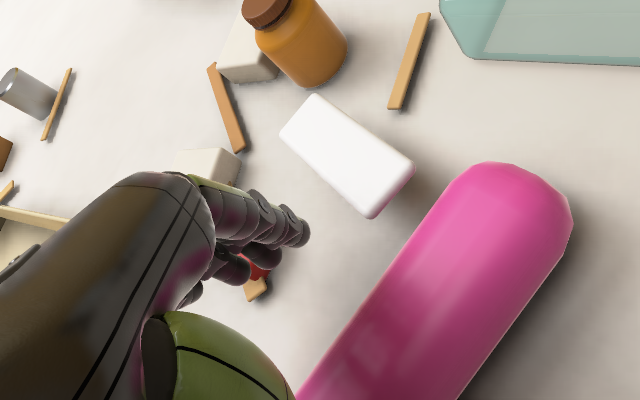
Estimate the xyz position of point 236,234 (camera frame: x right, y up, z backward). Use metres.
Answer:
(-0.028, -0.012, -0.170)

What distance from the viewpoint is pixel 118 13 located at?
62.9 cm

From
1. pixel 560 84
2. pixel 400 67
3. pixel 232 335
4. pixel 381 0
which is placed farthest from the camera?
pixel 381 0

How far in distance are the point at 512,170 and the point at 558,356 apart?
0.077 m

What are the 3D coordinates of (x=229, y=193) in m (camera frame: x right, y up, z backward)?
(-0.029, 0.002, -0.162)

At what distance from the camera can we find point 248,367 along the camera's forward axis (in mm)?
101

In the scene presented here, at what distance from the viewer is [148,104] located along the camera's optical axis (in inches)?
19.07

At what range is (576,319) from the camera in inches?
7.94

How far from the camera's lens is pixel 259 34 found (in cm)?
32.4

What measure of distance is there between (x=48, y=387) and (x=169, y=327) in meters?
0.028

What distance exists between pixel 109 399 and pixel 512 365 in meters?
0.178

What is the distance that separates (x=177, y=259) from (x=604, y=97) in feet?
0.698

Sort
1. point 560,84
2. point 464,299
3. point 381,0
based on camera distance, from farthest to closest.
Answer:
point 381,0, point 560,84, point 464,299

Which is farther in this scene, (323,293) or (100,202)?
(323,293)

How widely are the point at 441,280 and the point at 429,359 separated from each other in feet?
0.098

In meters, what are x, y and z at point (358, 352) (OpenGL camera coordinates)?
(0.015, -0.061, -0.200)

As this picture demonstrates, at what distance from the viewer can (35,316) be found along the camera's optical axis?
7.8 centimetres

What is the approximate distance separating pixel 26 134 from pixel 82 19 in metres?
0.184

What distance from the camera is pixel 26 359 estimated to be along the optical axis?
0.071 metres

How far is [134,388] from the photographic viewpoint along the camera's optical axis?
0.081 metres

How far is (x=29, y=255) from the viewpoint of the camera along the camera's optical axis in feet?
0.327

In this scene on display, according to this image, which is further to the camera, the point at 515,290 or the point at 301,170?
the point at 301,170
